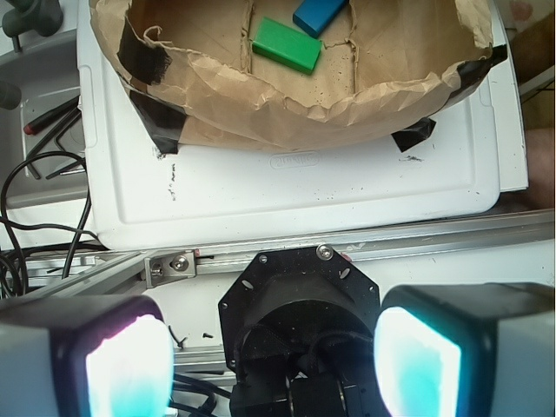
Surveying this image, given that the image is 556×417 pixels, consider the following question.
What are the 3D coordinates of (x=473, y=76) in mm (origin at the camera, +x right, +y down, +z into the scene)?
(119, -78, 152)

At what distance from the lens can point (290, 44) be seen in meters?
0.266

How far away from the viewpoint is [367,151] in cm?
28.9

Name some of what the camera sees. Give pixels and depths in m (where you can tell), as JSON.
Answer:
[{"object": "metal rail", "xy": [433, 239]}, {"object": "green slab", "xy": [287, 45], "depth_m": 0.266}, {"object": "blue block", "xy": [318, 13], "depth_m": 0.263}, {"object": "white tray", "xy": [303, 191]}]

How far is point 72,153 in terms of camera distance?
1.005ft

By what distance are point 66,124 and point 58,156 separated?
3.7 cm

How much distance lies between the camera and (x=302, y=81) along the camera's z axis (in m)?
0.279

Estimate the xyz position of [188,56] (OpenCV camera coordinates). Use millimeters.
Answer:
(-42, -85, 153)

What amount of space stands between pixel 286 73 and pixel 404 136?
131mm

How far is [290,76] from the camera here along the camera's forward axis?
27.9 centimetres

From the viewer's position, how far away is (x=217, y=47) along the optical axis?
275mm

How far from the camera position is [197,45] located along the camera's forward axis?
276 mm

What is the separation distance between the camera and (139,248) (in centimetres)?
29.8
